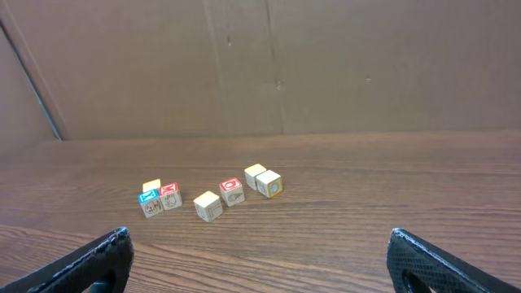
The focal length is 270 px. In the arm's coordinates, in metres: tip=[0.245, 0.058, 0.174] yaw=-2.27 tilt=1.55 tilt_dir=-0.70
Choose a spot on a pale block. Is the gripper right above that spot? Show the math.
Pale block: pixel (232, 194)
Spot straight below the gripper: below the picture
Offset right in the picture: about -0.069 m
Offset up in the picture: about 0.273 m
Picture right, in the arm's axes = (cos(yaw), sin(yaw)) = (cos(-2.27), sin(-2.27)) = (-0.644, -0.765)
Picture up, in the arm's axes = (-sin(yaw), cos(yaw)) = (0.765, -0.644)
Move = offset right * picture right + offset up * picture up = -0.069 * (-0.644, -0.765) + 0.273 * (0.765, -0.644) = (0.253, -0.123) m
Target = tip + move = (0.245, 0.058) + (0.253, -0.123) = (0.498, -0.065) m
Length of the move = sqrt(0.253^2 + (-0.123)^2) = 0.281 m
Lined up (within 0.02 m)? 0.281 >= 0.02, so no
